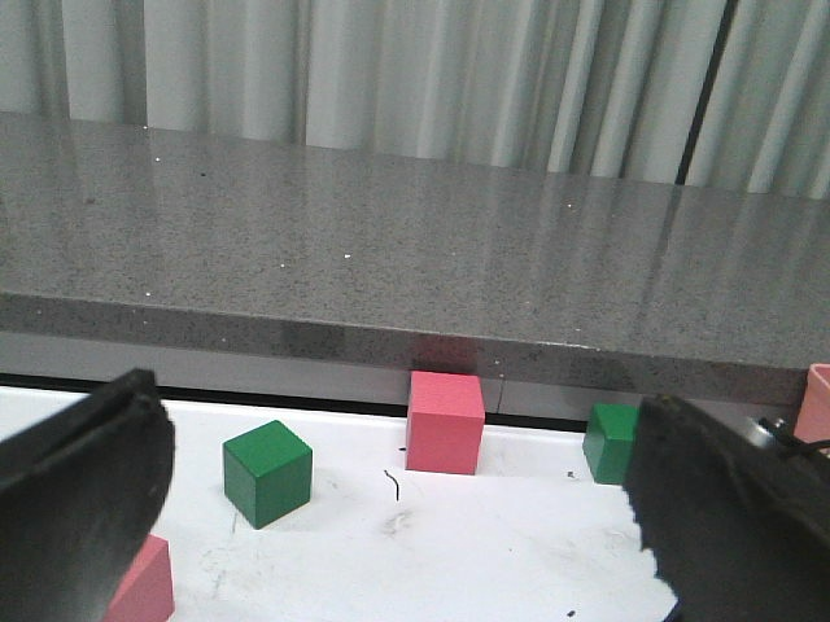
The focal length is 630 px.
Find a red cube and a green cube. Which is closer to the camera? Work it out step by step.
Red cube: pixel (445, 417), depth ≈ 50.9 cm
Green cube: pixel (266, 460), depth ≈ 45.8 cm
Depths: 45.8 < 50.9
Closer: green cube
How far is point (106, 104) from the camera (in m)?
1.114
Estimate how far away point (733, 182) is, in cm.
117.5
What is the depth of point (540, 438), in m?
0.589
